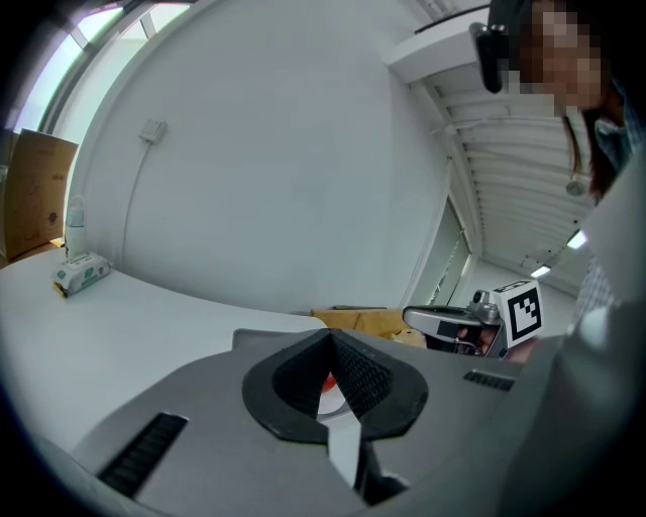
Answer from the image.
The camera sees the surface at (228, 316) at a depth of 41.2 centimetres.
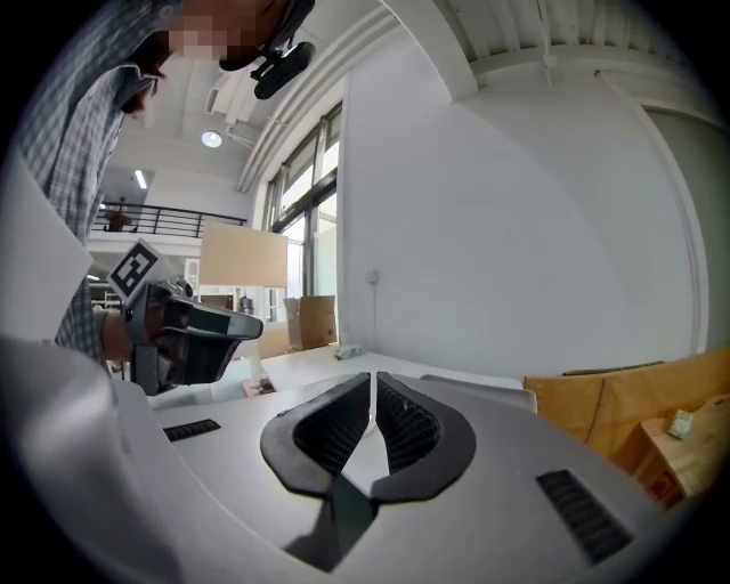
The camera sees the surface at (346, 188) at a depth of 139.1 centimetres.
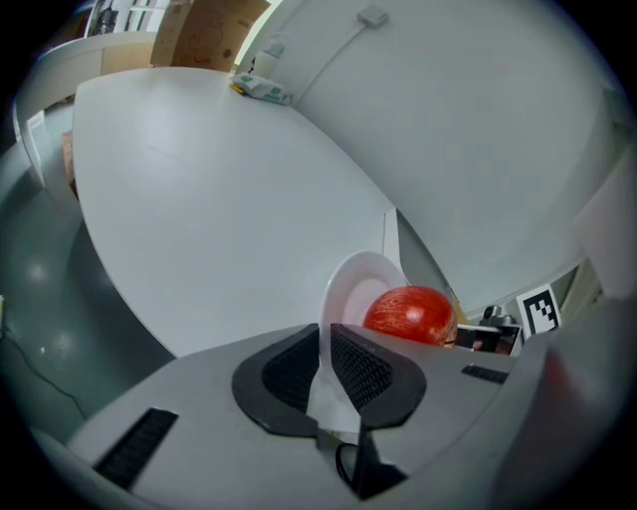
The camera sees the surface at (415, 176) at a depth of 52.9 centimetres.
